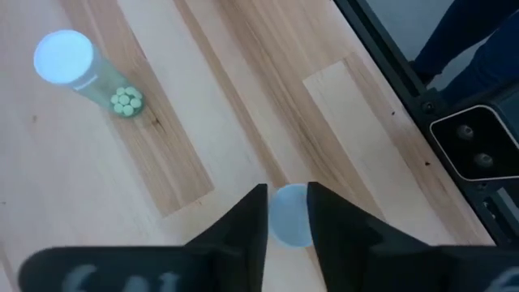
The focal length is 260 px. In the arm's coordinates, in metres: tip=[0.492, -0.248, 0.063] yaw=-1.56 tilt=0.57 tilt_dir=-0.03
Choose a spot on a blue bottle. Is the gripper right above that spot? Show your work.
Blue bottle: at (289, 214)
Going straight down, the gripper lands at: (286, 194)
Error right in the picture ≈ 0.002 m
Error up in the picture ≈ -0.008 m
Picture right, in the arm's axes = (cos(yaw), sin(yaw)) = (cos(-1.56), sin(-1.56)) = (0.011, -1.000)
Picture up, in the arm's axes = (-sin(yaw), cos(yaw)) = (1.000, 0.011)
Move = error right * picture right + error up * picture up = 0.002 * (0.011, -1.000) + (-0.008) * (1.000, 0.011) = (-0.008, -0.002) m
Target = tip + move = (0.492, -0.248) + (-0.008, -0.002) = (0.484, -0.250) m
Distance to move = sqrt((-0.008)^2 + (-0.002)^2) = 0.008 m
Lined up (within 0.02 m)? 0.008 < 0.02, so yes
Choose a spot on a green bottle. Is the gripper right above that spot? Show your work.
Green bottle: at (77, 68)
Going straight down, the gripper lands at: (286, 194)
Error right in the picture ≈ -0.093 m
Error up in the picture ≈ 0.057 m
Picture right, in the arm's axes = (cos(yaw), sin(yaw)) = (cos(-1.56), sin(-1.56)) = (0.011, -1.000)
Picture up, in the arm's axes = (-sin(yaw), cos(yaw)) = (1.000, 0.011)
Move = error right * picture right + error up * picture up = -0.093 * (0.011, -1.000) + 0.057 * (1.000, 0.011) = (0.056, 0.094) m
Target = tip + move = (0.492, -0.248) + (0.056, 0.094) = (0.548, -0.154) m
Distance to move = sqrt(0.056^2 + 0.094^2) = 0.109 m
Lined up (within 0.02 m)? 0.109 >= 0.02, so no
